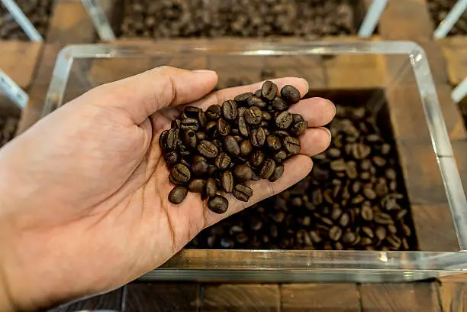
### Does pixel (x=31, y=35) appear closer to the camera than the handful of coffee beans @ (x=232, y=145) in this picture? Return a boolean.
false

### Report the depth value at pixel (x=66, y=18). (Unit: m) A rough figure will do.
0.47 m

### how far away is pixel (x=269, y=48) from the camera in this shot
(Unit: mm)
418 mm

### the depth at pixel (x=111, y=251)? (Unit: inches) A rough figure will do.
13 in

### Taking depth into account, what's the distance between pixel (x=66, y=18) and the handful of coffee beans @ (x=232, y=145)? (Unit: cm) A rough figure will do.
20 cm

